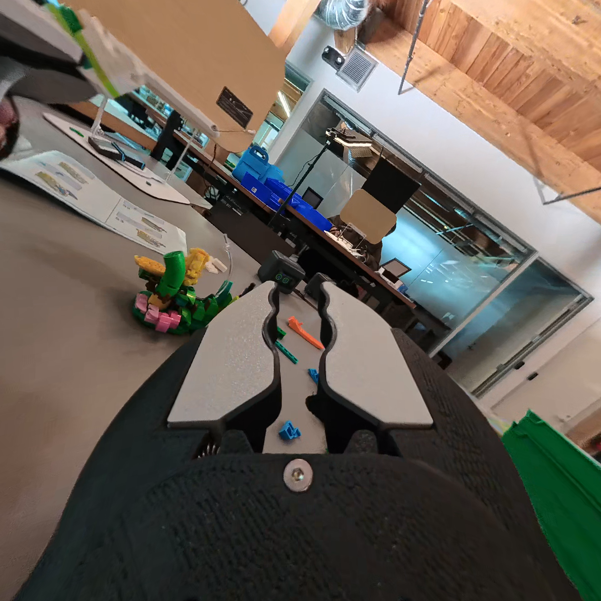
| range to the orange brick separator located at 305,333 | 0.39 meters. |
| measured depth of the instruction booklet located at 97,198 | 0.31 meters. |
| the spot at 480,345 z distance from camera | 4.42 meters. |
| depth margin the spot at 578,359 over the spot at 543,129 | 0.46 meters. |
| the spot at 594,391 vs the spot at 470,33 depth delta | 0.84 meters. |
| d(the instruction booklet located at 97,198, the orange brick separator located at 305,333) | 0.32 meters. |
